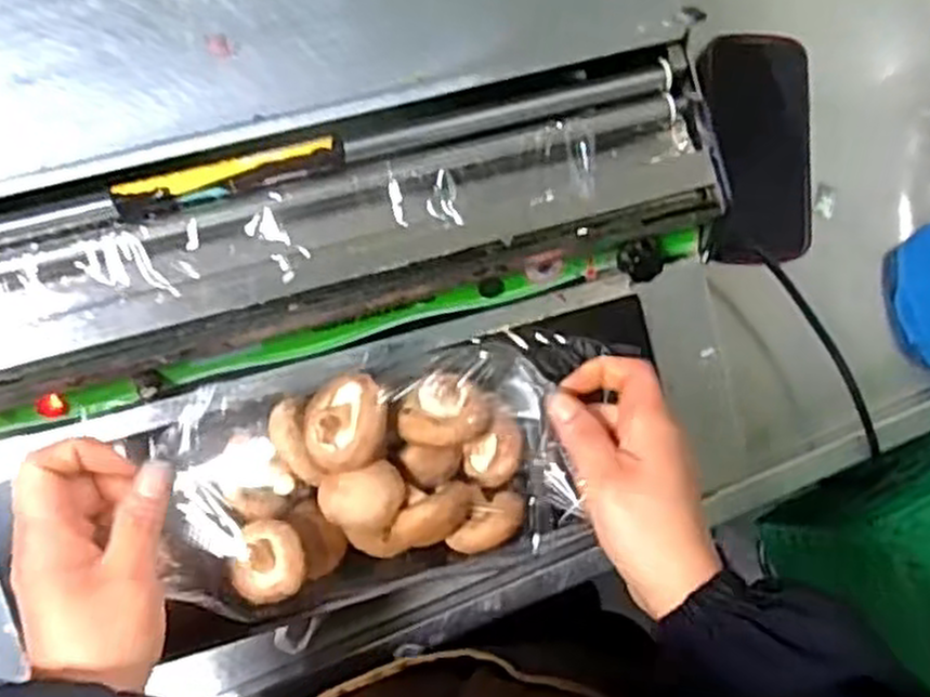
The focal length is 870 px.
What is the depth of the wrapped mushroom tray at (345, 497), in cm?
45.4
